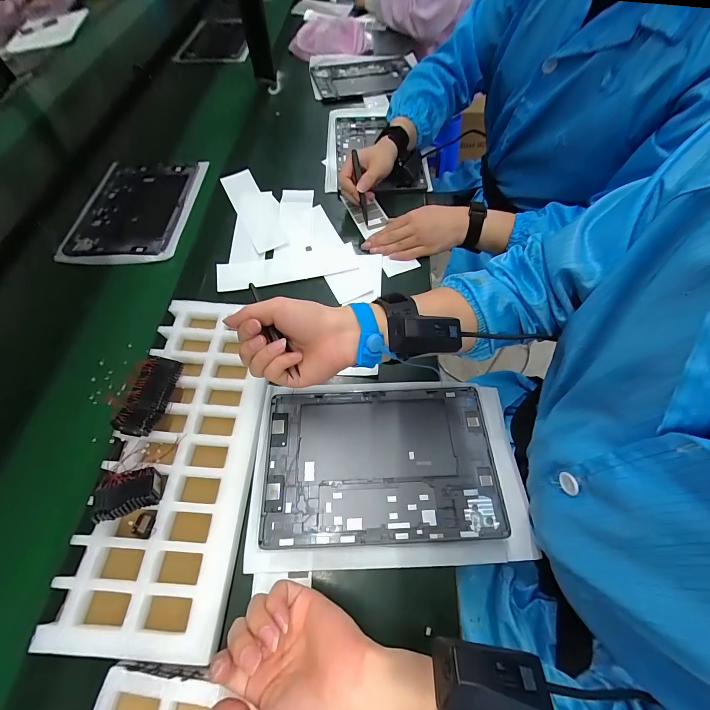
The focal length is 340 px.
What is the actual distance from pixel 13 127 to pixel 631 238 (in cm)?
141.6

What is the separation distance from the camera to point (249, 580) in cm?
33.0

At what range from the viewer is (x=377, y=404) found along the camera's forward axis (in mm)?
418

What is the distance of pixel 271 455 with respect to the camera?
1.261 ft

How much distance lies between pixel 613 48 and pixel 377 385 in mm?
507

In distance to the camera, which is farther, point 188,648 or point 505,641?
point 505,641

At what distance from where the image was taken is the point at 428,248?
52.3cm

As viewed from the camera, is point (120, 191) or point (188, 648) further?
point (120, 191)

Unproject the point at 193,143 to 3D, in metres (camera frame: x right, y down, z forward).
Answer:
(-0.428, -0.561, 0.892)

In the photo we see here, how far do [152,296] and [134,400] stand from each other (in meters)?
0.293

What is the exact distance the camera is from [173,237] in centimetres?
56.0

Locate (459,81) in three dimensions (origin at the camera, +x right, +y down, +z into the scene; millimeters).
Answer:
(184, -479, 592)

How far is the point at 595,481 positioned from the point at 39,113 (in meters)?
1.394

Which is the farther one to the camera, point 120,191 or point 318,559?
point 120,191

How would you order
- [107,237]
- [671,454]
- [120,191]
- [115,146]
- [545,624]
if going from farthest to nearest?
[115,146] > [120,191] > [107,237] > [545,624] > [671,454]

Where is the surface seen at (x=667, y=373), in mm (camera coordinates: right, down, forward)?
(205, 12, 221)

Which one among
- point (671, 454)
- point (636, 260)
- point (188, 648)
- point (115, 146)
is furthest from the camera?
point (115, 146)

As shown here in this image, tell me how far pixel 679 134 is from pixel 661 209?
0.265 meters

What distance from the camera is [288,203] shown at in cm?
59.8

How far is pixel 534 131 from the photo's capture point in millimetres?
531

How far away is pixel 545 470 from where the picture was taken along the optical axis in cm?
33.2

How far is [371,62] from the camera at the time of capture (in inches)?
31.61

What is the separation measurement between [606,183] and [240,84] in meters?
0.744
